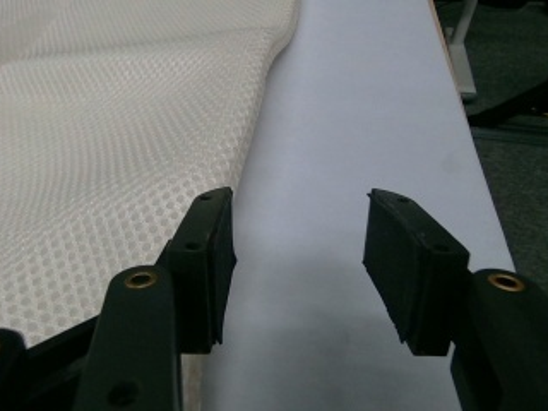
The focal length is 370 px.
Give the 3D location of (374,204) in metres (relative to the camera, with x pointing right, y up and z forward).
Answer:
(0.025, 0.000, 0.095)

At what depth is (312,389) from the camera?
11.2cm

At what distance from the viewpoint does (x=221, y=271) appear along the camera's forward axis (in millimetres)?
83

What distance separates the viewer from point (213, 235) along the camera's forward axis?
0.078m

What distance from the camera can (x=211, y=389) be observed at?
113 millimetres

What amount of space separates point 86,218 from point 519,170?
123.8cm

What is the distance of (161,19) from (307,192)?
19.2 cm

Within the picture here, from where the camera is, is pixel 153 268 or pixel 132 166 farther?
pixel 132 166

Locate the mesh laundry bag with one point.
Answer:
[79, 144]

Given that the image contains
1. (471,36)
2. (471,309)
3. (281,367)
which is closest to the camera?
(471,309)

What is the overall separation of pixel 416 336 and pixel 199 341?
0.146 feet

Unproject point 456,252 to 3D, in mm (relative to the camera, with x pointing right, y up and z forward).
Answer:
(35, -9, 71)

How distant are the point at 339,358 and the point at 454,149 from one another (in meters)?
0.113

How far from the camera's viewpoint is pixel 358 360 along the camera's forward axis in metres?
0.118

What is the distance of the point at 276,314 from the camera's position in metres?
0.128

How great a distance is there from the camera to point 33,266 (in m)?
0.127

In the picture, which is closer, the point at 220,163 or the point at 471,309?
the point at 471,309

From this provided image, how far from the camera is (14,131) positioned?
0.642 ft
